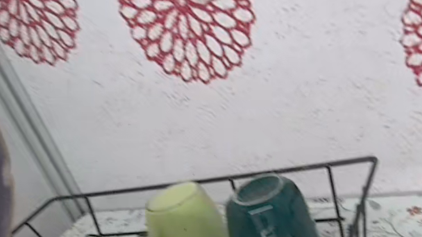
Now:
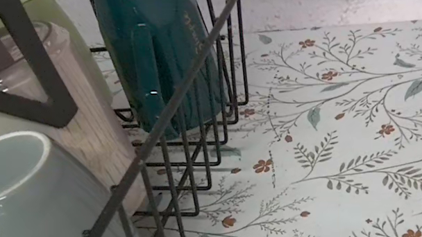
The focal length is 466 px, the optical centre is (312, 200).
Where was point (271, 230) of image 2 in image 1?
out of view
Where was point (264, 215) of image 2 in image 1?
out of view
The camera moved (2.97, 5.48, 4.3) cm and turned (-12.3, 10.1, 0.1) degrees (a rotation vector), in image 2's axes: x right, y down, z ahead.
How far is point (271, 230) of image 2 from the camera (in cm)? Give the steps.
In image 1: out of view, so can't triangulate
Depth by eye ≈ 33.8 cm
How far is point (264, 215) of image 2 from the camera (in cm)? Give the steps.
In image 1: out of view, so can't triangulate
Depth by eye ≈ 35.0 cm
